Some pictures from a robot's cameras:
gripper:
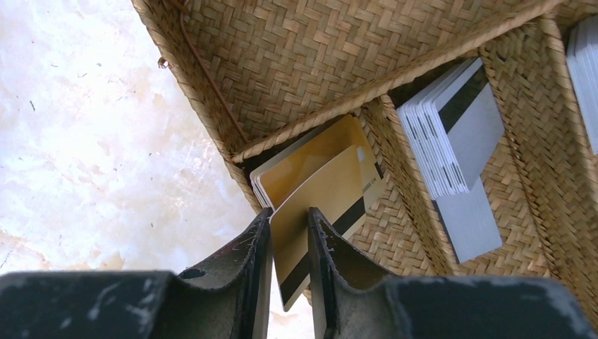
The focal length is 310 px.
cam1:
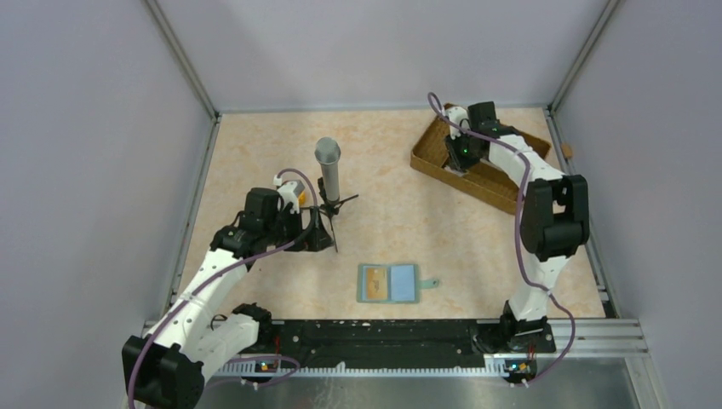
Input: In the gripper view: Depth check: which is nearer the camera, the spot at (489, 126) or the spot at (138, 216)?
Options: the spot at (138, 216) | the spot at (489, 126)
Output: the spot at (489, 126)
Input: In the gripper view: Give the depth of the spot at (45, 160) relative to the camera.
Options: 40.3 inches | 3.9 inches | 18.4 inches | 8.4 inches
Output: 8.4 inches
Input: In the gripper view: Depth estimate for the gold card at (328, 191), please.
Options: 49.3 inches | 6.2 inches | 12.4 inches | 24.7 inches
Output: 6.2 inches
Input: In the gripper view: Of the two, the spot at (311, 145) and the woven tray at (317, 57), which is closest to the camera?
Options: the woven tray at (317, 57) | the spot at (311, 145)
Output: the spot at (311, 145)
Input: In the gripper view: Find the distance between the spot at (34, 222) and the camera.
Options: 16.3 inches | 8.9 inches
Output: 8.9 inches
